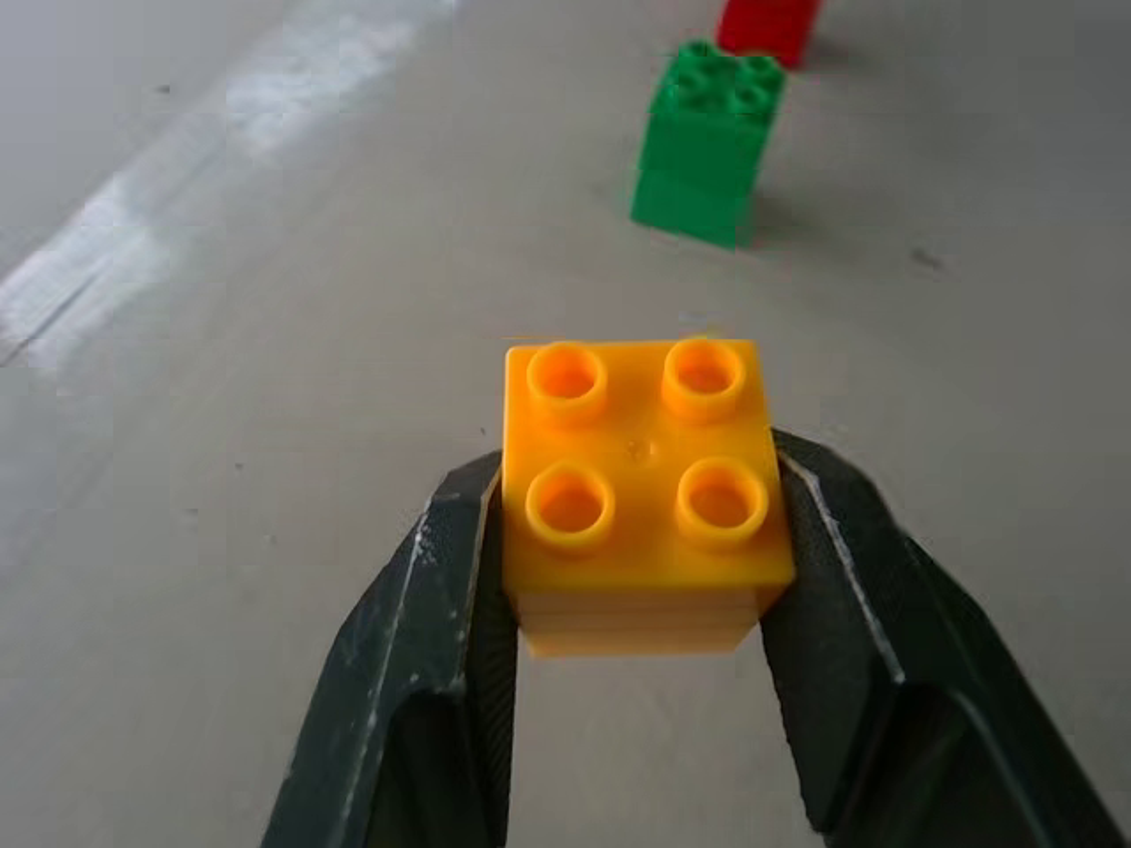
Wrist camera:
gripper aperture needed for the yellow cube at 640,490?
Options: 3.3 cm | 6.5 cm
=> 3.3 cm
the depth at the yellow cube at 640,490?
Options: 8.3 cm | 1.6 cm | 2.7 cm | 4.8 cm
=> 8.3 cm
